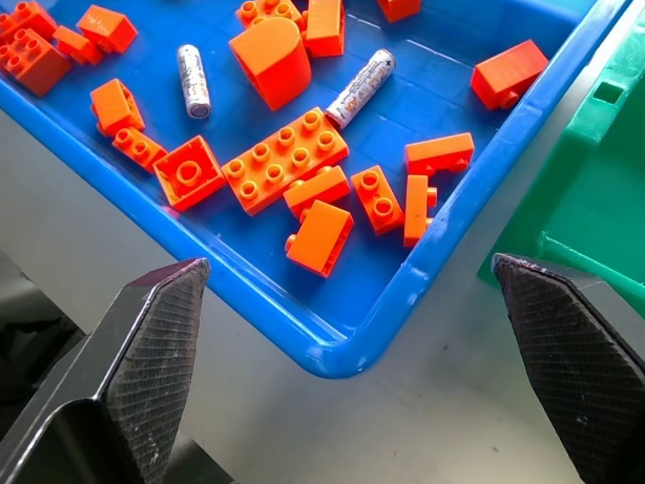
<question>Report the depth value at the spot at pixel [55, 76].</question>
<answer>264 millimetres.</answer>
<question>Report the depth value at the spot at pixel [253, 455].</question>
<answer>183 millimetres.</answer>
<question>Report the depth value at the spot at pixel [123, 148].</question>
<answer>228 millimetres.</answer>
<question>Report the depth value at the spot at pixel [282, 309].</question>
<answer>139 millimetres.</answer>
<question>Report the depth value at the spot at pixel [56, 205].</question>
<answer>236 millimetres.</answer>
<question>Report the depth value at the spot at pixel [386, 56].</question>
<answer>218 millimetres.</answer>
